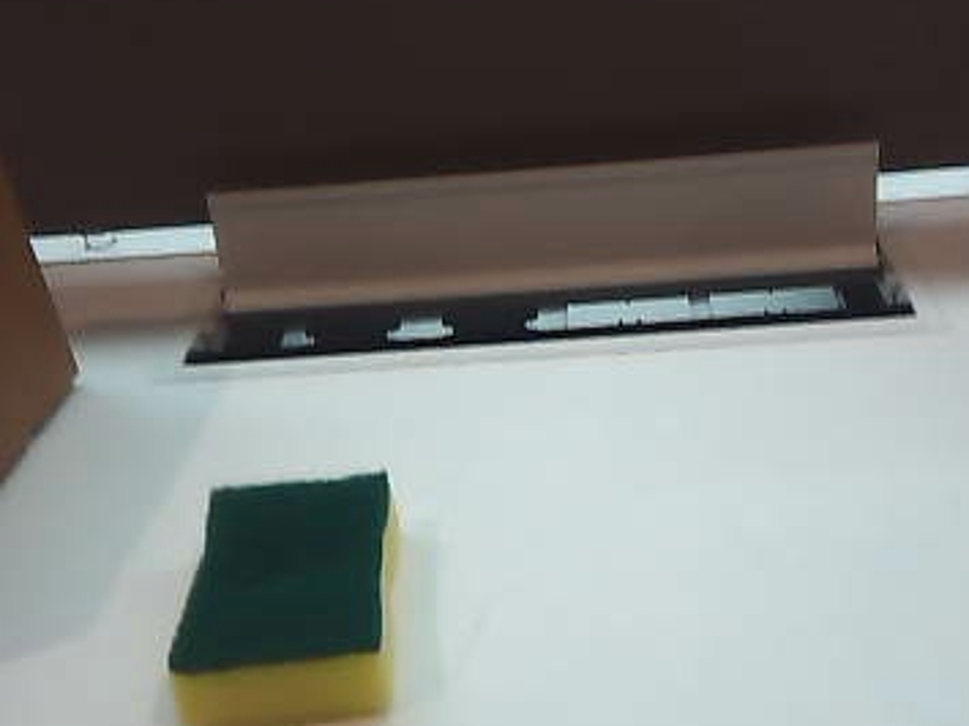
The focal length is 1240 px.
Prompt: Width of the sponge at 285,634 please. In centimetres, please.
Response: 6.9

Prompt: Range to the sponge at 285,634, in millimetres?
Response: 411

